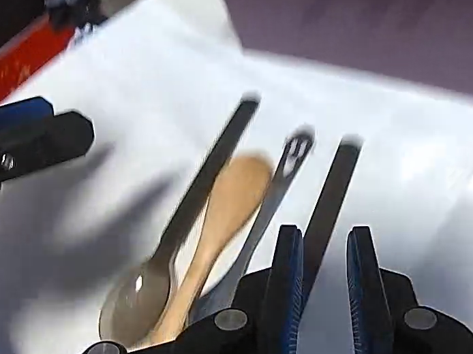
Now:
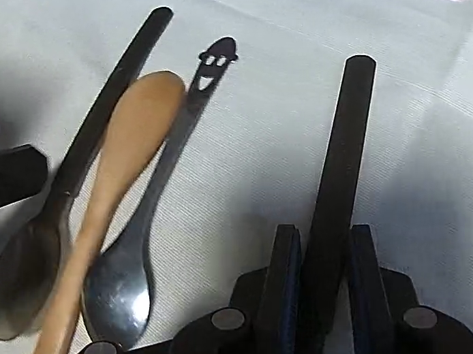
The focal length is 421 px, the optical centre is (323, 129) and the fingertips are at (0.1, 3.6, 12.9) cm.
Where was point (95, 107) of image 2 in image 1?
[200, 174]
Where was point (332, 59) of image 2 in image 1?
[389, 152]
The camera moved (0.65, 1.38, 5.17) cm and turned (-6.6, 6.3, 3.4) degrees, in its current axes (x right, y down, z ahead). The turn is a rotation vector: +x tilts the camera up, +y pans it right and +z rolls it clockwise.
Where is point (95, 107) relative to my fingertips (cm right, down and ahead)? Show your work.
In image 1: (200, 174)
Lens distortion: too large to triangulate
Depth by eye ≈ 15.9 cm
Right of the camera ≈ -9.6 cm
Down from the camera ≈ -0.9 cm
From the fingertips = (right, down, depth) − fingertips = (-9.6, -0.9, 15.9) − (0.1, 3.6, 12.9) = (-9.7, -4.5, 3.0) cm
Would the fingertips close on that exact spot? no
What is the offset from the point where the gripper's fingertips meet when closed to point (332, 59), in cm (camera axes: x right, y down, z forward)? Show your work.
In image 1: (389, 152)
Lens distortion: small
Corrected for the turn = (389, 152) rotated by (6.6, -6.3, -3.4) degrees = (342, 101)
Disparity in y = 101 − 59 = 42 px
Pixels from centre = 101 − 129 = -28 px
Depth = (focal length × move down − pixels from centre × move ahead) / disparity = (421 × 1.38 − (-28) × 5.17) / 42 = (580.98 − (-144.76)) / 42 = 725.74 / 42 = 17.3 cm
Right of the camera = (x − centre x) × depth / focal length = (332 − 323) × 17.3 / 421 = 0.4 cm
Down from the camera = (y − centre y) × depth / focal length = (59 − 129) × 17.3 / 421 = -2.9 cm
From the fingertips = (right, down, depth) − fingertips = (0.4, -2.9, 17.3) − (0.1, 3.6, 12.9) = (0.3, -6.5, 4.4) cm
Would the fingertips close on that exact spot? no
